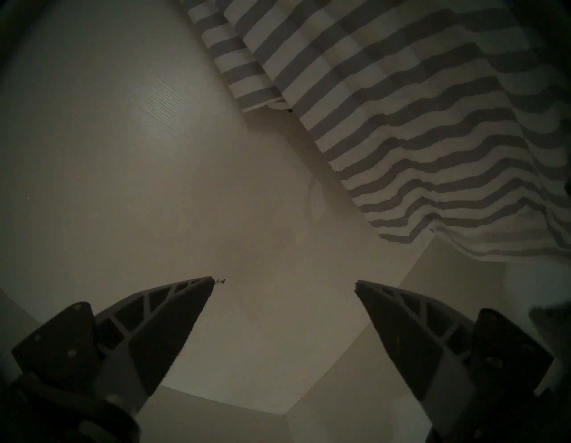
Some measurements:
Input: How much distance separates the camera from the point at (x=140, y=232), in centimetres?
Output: 27.9 centimetres
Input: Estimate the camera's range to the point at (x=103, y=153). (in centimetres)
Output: 24.1 centimetres
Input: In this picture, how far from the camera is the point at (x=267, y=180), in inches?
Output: 12.4 inches
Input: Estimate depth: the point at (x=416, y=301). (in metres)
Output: 0.078 metres
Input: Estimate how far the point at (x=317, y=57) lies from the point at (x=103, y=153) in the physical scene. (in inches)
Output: 10.7 inches
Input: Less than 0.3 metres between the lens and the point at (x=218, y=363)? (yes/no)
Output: no
